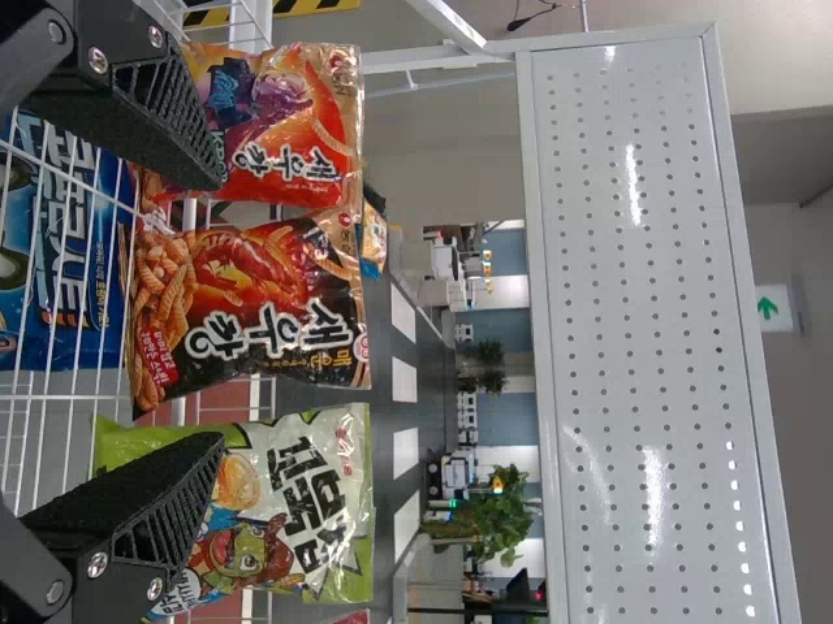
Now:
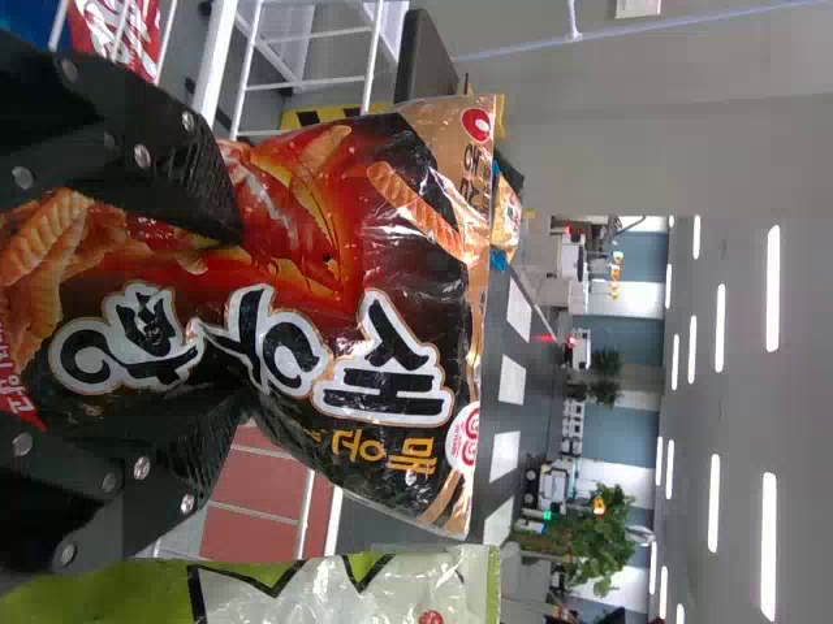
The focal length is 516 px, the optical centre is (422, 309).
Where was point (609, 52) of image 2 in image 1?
[444, 97]
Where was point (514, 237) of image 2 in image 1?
[382, 250]
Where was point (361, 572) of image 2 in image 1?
[307, 418]
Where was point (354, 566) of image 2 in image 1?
[304, 416]
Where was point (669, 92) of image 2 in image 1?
[492, 128]
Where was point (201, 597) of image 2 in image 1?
[243, 430]
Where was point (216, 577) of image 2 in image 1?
[247, 424]
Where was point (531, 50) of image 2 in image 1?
[382, 95]
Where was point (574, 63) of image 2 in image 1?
[417, 105]
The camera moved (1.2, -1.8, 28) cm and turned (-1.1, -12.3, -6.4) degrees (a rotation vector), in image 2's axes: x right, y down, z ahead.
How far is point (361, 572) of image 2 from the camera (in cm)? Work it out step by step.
In image 1: (307, 418)
Lens distortion: small
Without the rotation = (307, 418) rotated by (1.1, 12.3, 6.4) degrees = (409, 398)
Parallax in y = 398 − 572 = -174 px
Pixels from centre = 398 − 309 = 89 px
Depth = (focal length × move down − pixels from centre × move ahead) ÷ parallax = (516 × (-1.8) − 89 × 28) ÷ (-174) = (-928.8 − 2492) ÷ (-174) = -3420.8 ÷ (-174) = 19.7 cm
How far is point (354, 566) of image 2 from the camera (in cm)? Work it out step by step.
In image 1: (304, 416)
Lens distortion: small
Without the rotation = (304, 416) rotated by (1.1, 12.3, 6.4) degrees = (407, 396)
Parallax in y = 396 − 566 = -170 px
Pixels from centre = 396 − 309 = 87 px
Depth = (focal length × move down − pixels from centre × move ahead) ÷ parallax = (516 × (-1.8) − 87 × 28) ÷ (-170) = (-928.8 − 2436) ÷ (-170) = -3364.8 ÷ (-170) = 19.8 cm
